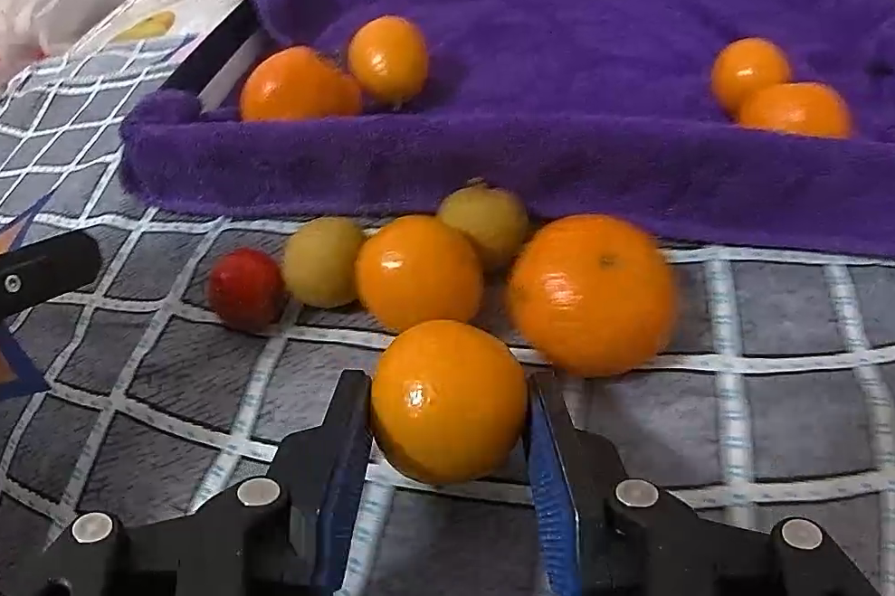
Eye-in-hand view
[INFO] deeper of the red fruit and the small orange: the red fruit
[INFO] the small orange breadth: 3.1 centimeters
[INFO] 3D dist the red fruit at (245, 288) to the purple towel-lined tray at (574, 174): 9.9 centimeters
